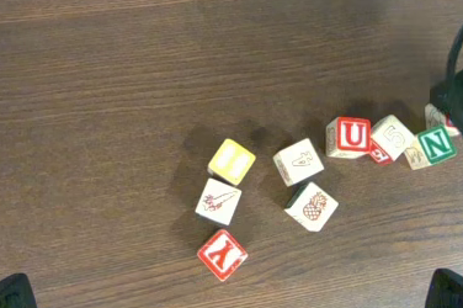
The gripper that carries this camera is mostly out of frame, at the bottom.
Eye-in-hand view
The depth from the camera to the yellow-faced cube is 337 millimetres.
